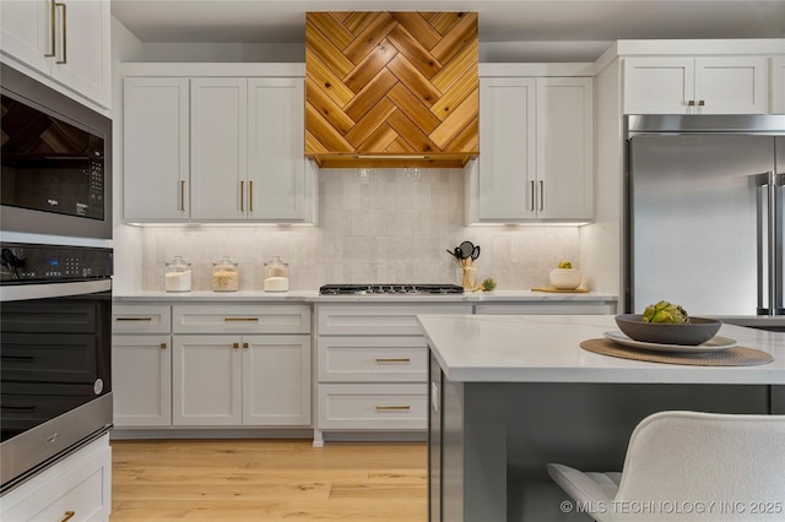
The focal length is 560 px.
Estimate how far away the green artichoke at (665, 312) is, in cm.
135.4
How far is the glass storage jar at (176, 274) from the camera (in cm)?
359.6
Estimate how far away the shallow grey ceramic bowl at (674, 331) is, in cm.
128.8
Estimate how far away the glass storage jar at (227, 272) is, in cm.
363.7
